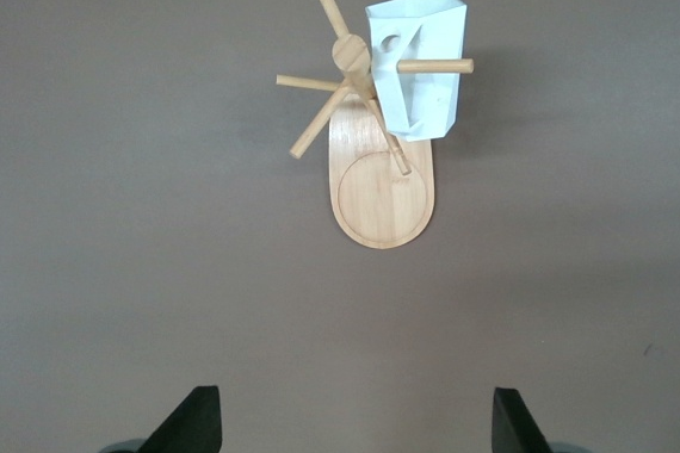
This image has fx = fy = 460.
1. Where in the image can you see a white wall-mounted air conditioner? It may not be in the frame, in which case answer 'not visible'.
not visible
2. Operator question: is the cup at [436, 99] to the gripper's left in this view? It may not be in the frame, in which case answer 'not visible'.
no
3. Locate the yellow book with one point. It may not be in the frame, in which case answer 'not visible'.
not visible
